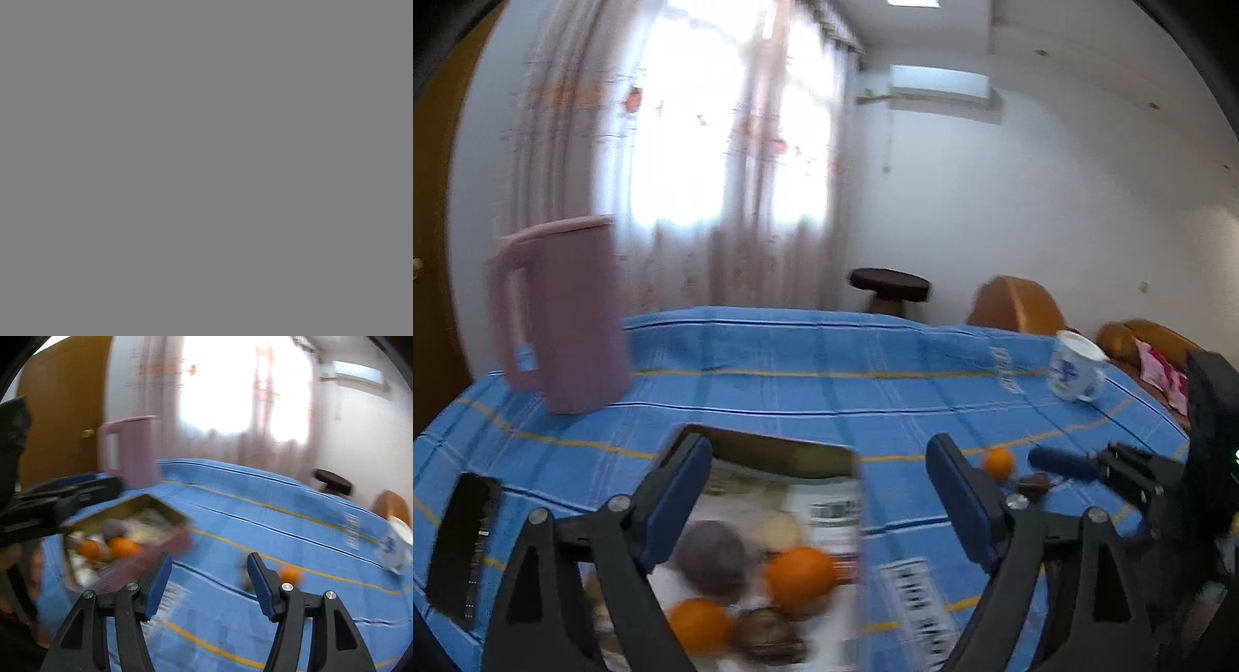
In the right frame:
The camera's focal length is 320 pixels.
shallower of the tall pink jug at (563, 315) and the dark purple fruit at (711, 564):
dark purple fruit
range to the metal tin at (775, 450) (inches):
10
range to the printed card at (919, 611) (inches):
6
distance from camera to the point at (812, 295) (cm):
222
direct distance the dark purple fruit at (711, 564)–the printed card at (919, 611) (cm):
14
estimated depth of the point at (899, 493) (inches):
10
